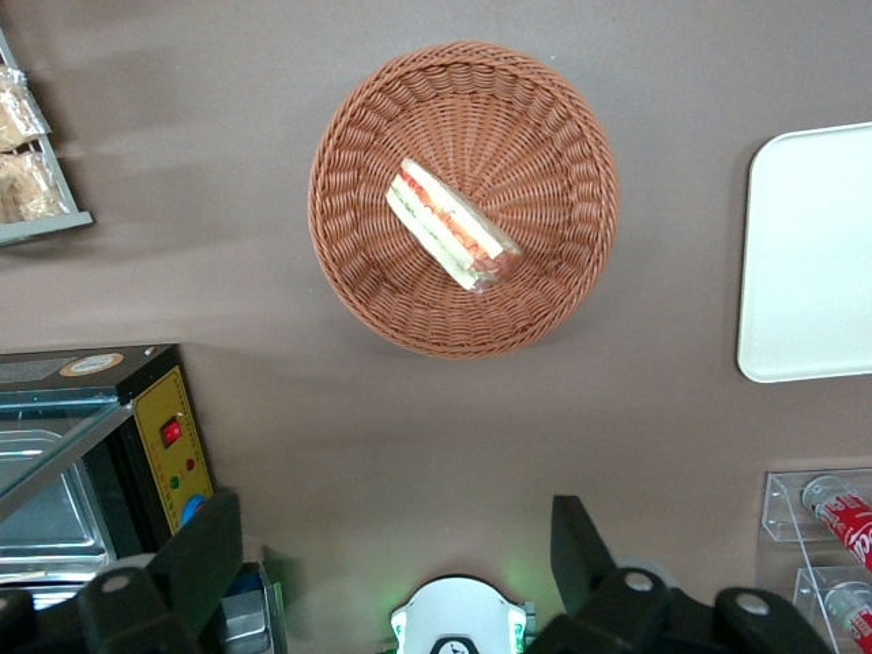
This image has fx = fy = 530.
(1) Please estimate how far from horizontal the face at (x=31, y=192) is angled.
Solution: 16 deg
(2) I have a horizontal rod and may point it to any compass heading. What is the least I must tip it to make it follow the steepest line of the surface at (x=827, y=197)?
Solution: 0 deg
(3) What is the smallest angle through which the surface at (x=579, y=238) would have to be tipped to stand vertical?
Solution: 31 deg
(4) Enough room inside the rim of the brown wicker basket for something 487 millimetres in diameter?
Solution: no
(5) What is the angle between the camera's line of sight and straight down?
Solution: 20 deg
